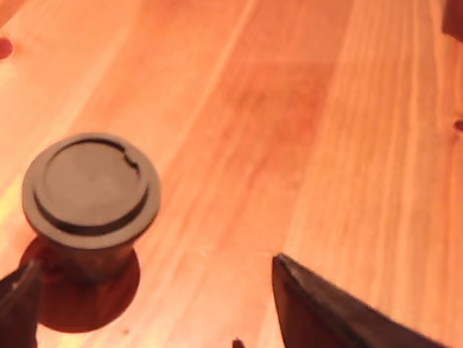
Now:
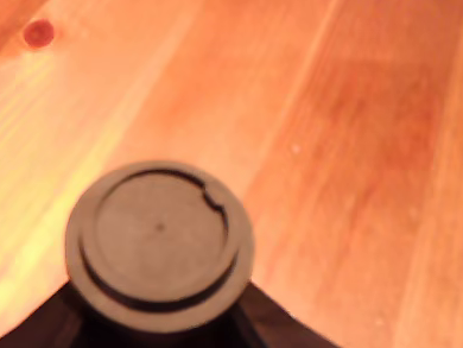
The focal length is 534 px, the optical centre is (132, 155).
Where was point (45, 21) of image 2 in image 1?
[5, 39]
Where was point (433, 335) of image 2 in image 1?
[309, 263]
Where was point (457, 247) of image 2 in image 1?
[330, 200]
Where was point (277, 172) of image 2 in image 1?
[193, 150]
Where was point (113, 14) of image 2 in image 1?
[61, 32]
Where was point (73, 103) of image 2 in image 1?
[28, 103]
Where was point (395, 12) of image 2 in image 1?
[292, 25]
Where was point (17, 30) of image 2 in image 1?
out of view
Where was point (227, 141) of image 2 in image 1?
[154, 128]
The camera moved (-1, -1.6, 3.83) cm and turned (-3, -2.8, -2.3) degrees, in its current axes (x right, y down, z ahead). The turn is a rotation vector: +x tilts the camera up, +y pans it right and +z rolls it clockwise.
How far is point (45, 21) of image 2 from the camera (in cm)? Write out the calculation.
Same point in image 1: (5, 39)
Lens distortion: small
Corrected for the turn = (5, 39) rotated by (3, 2.8, 2.3) degrees = (36, 6)
Parallax in y = 6 - 21 = -15 px
Pixels from centre = 6 - 155 = -149 px
Depth = (focal length * move down - pixels from centre * move ahead) / parallax = (534 * (-1.6) - (-149) * 3.83) / (-15) = (-854.4 - (-570.67)) / (-15) = -283.73 / (-15) = 18.9 cm
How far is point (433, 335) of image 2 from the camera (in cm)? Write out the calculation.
Same point in image 1: (309, 263)
Lens distortion: small
Corrected for the turn = (309, 263) rotated by (3, 2.8, 2.3) degrees = (333, 243)
Parallax in x = 333 - 433 = -100 px
Pixels from centre = 333 - 132 = 201 px
Depth = (focal length * move right - pixels from centre * move ahead) / parallax = (534 * (-1) - 201 * 3.83) / (-100) = (-534 - 769.83) / (-100) = -1303.83 / (-100) = 13.0 cm
